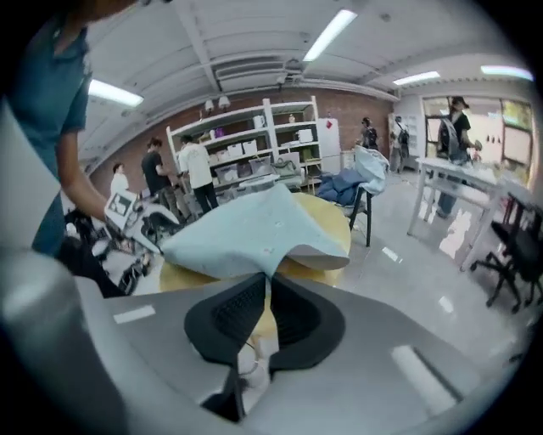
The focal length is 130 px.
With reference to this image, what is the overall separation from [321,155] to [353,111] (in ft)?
6.808

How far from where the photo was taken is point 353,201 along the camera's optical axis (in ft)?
2.899

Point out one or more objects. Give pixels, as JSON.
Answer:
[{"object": "shelves", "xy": [255, 140]}]

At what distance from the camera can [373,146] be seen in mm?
2300

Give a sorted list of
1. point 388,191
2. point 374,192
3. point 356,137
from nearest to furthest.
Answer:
point 374,192, point 388,191, point 356,137

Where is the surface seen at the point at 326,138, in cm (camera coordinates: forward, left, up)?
(242.3, -118.9, 161.6)

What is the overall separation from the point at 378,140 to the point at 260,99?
386.6 cm

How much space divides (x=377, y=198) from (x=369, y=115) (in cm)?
314.1

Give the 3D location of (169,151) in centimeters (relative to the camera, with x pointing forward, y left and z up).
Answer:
(246.0, 247.9, 148.8)

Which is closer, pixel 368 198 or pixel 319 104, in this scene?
pixel 368 198

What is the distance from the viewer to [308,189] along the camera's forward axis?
8.857 ft

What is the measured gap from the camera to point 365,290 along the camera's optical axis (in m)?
0.719

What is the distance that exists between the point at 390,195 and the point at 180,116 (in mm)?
4771

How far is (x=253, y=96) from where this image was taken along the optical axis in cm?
234.0

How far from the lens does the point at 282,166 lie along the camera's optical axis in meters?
2.337

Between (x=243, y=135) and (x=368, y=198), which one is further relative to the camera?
(x=243, y=135)

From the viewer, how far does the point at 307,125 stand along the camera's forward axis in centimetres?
233.9

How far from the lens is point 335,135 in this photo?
2427 mm
